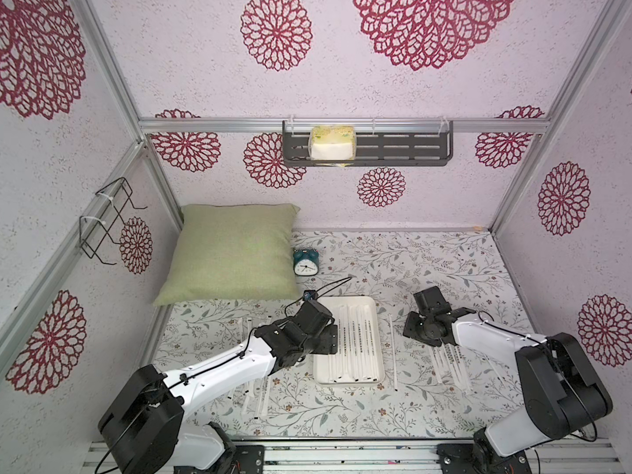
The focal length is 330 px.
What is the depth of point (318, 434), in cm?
79.8
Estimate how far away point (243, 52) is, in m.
0.820
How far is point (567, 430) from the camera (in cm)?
44.4
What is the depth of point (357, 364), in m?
0.903
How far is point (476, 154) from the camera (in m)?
1.064
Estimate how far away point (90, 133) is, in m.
0.778
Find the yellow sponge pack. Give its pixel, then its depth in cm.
(330, 144), 92.1 cm
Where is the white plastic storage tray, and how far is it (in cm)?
(358, 360), 91.4 cm
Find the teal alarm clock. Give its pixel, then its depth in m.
(306, 262), 1.069 m
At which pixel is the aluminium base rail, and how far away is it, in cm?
(288, 464), 76.5 cm
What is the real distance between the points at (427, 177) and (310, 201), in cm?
41.9
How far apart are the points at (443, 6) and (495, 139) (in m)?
0.427
